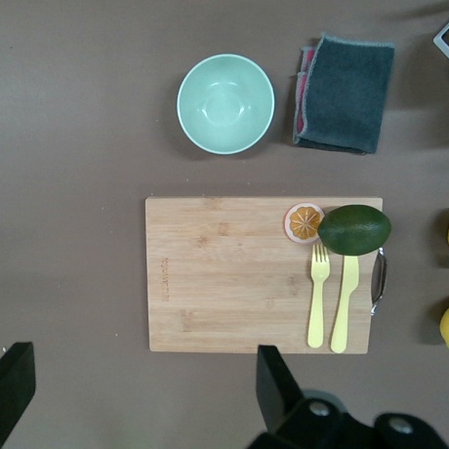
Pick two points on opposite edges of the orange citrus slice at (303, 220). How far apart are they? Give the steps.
Real size ≈ 5.7 cm
Edge pixels: (297, 242), (308, 203)
Size in pixels = √((308 − 297)² + (242 − 203)²) = 41 px
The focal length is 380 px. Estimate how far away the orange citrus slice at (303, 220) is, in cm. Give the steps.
Depth = focal length × real size / size in pixels = 380 × 5.7 / 41 = 52.8 cm
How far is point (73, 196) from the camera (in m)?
0.557
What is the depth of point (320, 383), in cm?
58.8
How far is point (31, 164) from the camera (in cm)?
55.2
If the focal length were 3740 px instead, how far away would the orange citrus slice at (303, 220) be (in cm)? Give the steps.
Depth = focal length × real size / size in pixels = 3740 × 5.7 / 41 = 520.0 cm
